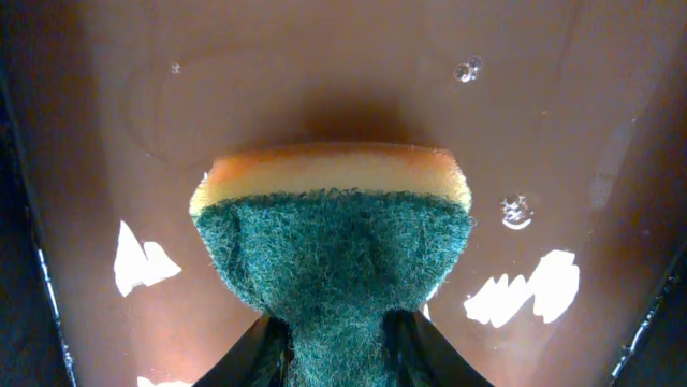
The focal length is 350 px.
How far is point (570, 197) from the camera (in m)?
0.09
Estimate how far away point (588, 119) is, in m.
0.08
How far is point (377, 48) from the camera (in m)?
0.08
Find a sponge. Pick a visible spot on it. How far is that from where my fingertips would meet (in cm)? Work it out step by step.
Where the fingertips would meet: at (341, 318), depth: about 9.5 cm
Sponge: at (334, 232), depth: about 6.9 cm
Forward = object depth - fingertip depth = 6.9 - 9.5 = -2.6 cm
Right of the fingertips: about -0.1 cm
Down from the fingertips: about -2.6 cm
Distance = sqrt(forward^2 + right^2 + down^2) = sqrt((-2.6)^2 + (-0.1)^2 + (-2.6)^2) = 3.7 cm
